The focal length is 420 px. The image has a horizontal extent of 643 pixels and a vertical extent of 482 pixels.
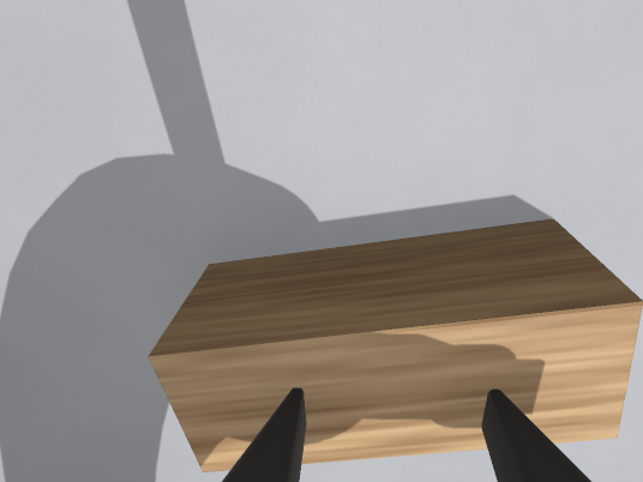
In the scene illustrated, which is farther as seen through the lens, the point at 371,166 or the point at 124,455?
the point at 124,455

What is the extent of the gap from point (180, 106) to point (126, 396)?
139 millimetres

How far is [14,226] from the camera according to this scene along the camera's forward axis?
0.167 metres

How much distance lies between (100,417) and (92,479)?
5.0cm

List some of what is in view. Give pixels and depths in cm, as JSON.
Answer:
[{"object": "block", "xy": [402, 344], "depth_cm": 10.9}]

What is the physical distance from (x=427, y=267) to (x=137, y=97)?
10.9cm

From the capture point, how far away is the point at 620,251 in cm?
15.1

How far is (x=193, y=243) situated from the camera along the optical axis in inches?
6.47

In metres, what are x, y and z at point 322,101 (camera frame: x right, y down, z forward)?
(0.000, -0.045, 0.138)

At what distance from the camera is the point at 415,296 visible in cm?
12.0

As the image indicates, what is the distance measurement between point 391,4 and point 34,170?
13.3 centimetres

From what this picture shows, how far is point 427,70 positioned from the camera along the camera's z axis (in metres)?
0.132

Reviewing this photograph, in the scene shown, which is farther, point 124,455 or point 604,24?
point 124,455

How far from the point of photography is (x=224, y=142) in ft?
0.481

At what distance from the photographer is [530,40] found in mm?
126

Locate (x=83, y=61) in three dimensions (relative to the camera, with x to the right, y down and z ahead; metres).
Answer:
(-0.074, -0.056, 0.140)

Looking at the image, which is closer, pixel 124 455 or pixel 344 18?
pixel 344 18

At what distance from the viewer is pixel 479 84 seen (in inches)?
5.20
